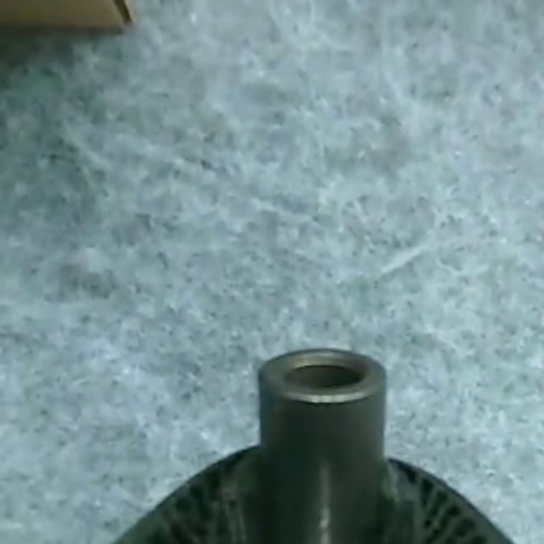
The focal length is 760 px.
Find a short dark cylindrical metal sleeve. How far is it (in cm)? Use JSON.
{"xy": [324, 470], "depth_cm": 10.5}
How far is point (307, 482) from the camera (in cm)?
10.6
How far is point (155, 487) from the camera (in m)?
0.15
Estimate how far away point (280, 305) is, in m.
0.15
